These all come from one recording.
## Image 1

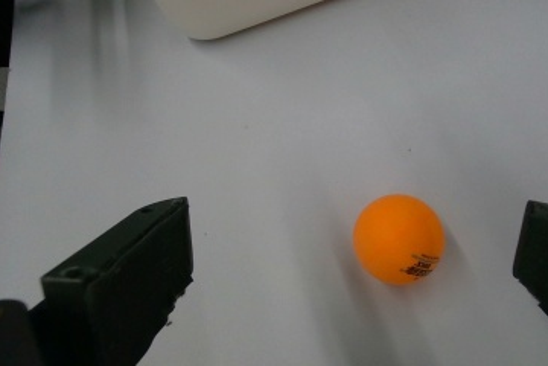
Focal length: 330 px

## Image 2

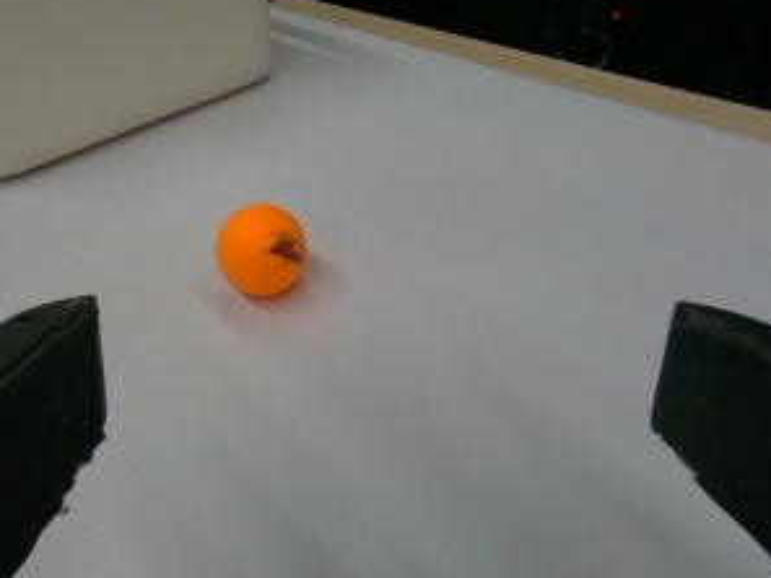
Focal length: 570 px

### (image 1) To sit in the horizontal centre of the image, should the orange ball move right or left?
left

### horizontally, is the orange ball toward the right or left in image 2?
left

